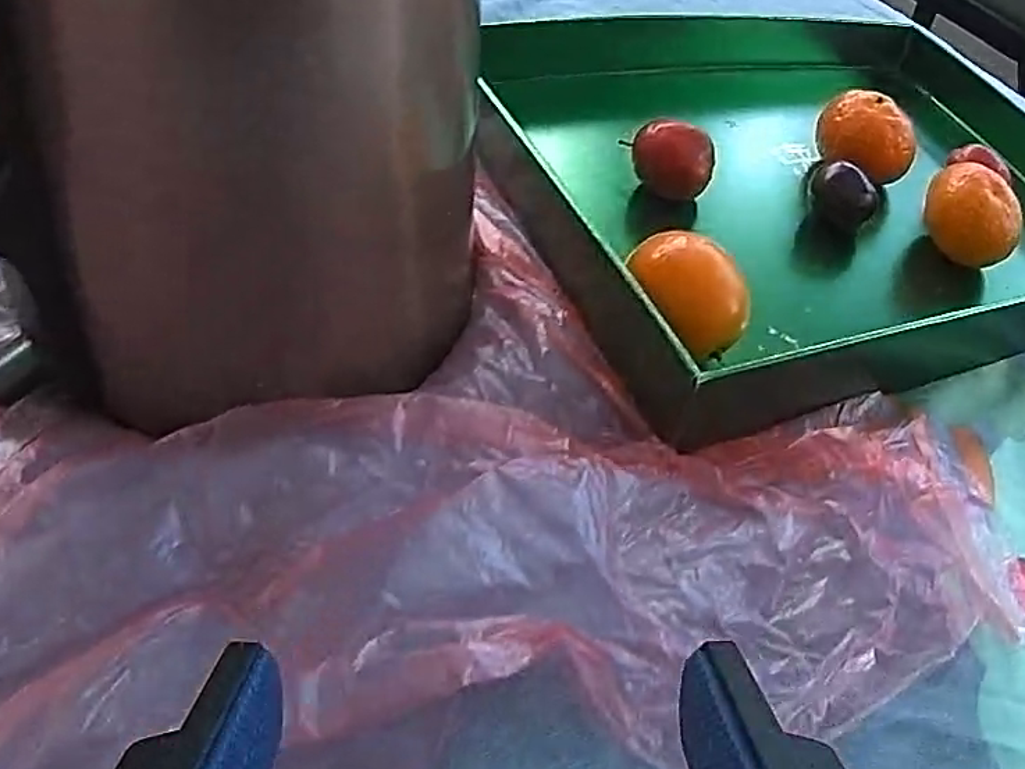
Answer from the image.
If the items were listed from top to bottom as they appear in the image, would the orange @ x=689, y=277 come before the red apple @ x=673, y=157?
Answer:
no
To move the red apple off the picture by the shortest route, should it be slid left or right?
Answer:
right
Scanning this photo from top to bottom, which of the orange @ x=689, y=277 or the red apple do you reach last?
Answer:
the orange
